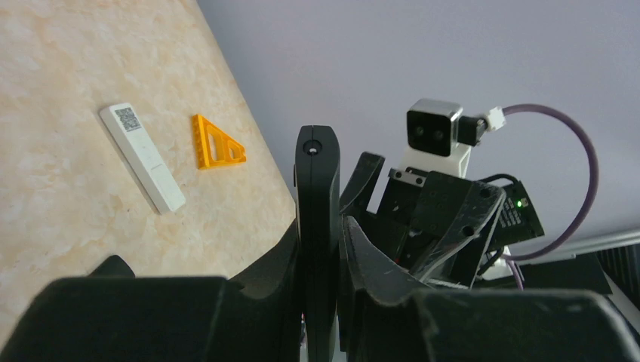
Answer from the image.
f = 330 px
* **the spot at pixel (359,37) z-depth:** 70.1cm
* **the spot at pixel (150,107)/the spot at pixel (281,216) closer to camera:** the spot at pixel (150,107)
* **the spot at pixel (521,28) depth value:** 63.9cm
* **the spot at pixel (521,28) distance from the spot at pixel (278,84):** 52.2cm
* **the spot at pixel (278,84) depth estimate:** 77.5cm
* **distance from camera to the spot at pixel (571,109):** 68.1cm
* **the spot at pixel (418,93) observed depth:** 72.5cm
